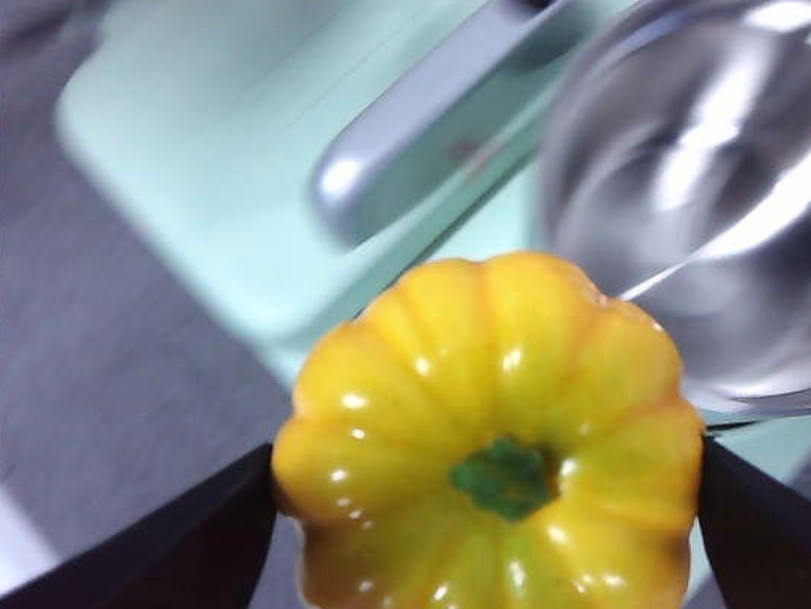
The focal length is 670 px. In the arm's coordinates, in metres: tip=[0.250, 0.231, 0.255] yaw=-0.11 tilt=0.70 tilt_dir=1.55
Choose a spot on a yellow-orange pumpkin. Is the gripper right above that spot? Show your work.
Yellow-orange pumpkin: at (493, 455)
Spot straight below the gripper: (489, 464)
Error right in the picture ~ 0.002 m
Error up in the picture ~ -0.002 m
Picture right, in the arm's axes = (cos(yaw), sin(yaw)) = (cos(-0.11), sin(-0.11)) = (0.994, -0.110)
Picture up, in the arm's axes = (-sin(yaw), cos(yaw)) = (0.110, 0.994)
Move = error right * picture right + error up * picture up = 0.002 * (0.994, -0.110) + (-0.002) * (0.110, 0.994) = (0.002, -0.002) m
New position = tip + move = (0.250, 0.231) + (0.002, -0.002) = (0.252, 0.229) m
Length of the move = sqrt(0.002**2 + (-0.002)**2) = 0.003 m
Lined up (within 0.02 m)? 0.003 < 0.02, so yes
